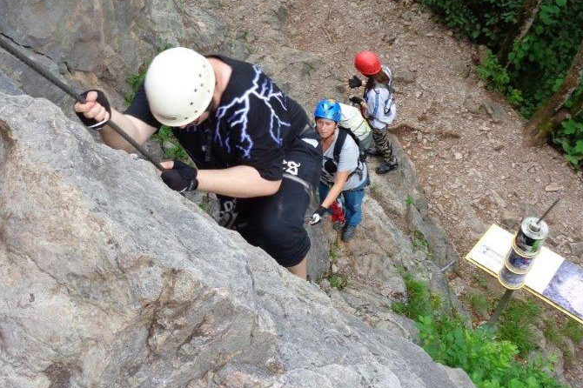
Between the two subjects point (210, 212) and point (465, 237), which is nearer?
point (210, 212)

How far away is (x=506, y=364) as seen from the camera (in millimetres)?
4478

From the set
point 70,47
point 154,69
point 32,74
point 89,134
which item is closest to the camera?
point 89,134

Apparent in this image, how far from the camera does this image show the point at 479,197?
9.79 meters

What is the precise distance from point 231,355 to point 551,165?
9800 mm

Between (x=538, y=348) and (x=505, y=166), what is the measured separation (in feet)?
12.5

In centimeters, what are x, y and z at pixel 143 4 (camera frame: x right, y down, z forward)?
(-221, -282, 762)

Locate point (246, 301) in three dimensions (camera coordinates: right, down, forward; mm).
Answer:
(-202, 482, 2379)

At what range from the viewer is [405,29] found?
11.5 metres

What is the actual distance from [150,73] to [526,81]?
1011cm

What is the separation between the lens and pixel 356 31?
11.2 metres

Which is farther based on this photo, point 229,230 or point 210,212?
point 210,212

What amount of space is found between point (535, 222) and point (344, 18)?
7.50m

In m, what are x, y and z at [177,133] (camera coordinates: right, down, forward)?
(-0.81, -0.43, 3.68)

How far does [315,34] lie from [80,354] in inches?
392

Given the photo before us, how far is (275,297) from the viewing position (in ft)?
9.20

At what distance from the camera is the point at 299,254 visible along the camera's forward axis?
4.22 m

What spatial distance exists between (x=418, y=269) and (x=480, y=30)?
675 cm

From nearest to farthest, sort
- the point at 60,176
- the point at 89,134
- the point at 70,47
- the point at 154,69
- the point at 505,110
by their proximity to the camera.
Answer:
the point at 60,176 → the point at 89,134 → the point at 154,69 → the point at 70,47 → the point at 505,110

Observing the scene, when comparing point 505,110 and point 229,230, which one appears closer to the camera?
point 229,230

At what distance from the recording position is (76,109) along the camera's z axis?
9.73 feet

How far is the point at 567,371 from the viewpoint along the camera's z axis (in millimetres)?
7756

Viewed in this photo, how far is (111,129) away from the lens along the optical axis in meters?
3.16
